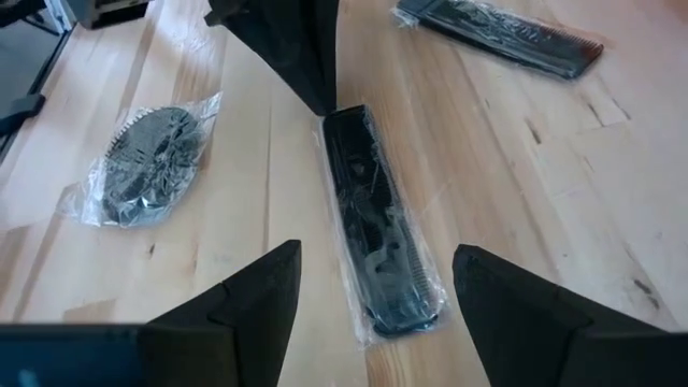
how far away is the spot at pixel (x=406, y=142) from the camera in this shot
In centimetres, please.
18.2 cm.
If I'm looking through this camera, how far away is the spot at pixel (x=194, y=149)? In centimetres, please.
22.9 cm.
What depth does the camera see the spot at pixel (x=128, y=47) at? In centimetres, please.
35.1 cm.
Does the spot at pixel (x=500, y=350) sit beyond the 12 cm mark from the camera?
No.
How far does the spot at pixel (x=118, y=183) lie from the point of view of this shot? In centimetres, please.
23.4 cm.
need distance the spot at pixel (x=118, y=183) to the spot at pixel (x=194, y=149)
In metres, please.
0.058 m.
